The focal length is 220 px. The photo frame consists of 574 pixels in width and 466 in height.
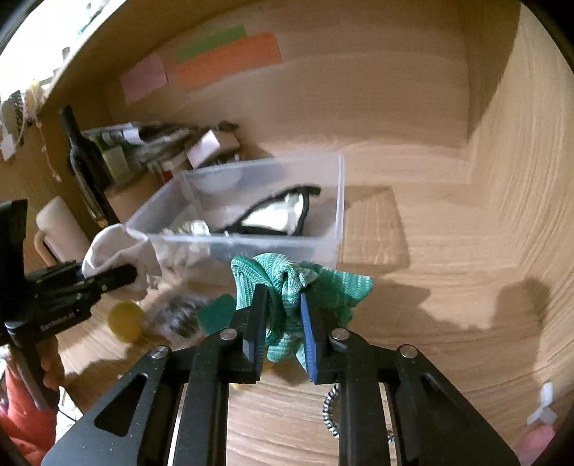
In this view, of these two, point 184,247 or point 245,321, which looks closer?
point 245,321

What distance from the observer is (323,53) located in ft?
0.855

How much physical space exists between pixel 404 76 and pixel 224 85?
304mm

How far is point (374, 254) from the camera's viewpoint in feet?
0.741

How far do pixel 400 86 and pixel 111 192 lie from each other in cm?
47.8

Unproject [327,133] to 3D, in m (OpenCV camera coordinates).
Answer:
(0.070, -0.170, 0.352)

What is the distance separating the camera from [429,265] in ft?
0.646

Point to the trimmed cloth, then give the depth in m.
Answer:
[276, 215], 0.263 m

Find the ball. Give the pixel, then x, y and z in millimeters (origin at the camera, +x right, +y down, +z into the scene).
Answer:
(124, 320), at (-168, 90, 173)

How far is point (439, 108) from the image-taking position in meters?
0.259

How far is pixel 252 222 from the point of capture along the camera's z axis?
27.6 cm

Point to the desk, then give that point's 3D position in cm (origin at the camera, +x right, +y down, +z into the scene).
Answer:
(450, 287), at (15.9, 5.2, 17.0)

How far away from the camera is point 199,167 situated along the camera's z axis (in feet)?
1.198

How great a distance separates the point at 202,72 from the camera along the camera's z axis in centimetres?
31.3

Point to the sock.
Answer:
(113,247)

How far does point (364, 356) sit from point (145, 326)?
8.99 inches

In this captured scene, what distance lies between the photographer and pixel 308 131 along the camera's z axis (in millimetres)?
357

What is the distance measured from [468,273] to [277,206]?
23.6 cm

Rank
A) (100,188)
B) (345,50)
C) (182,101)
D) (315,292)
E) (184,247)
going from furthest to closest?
(182,101), (100,188), (345,50), (184,247), (315,292)

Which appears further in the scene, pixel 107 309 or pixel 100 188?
pixel 100 188

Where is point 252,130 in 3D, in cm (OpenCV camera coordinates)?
(-6.3, -18.8, 37.8)

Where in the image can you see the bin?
[334,200]

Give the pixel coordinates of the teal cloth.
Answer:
[298, 284]
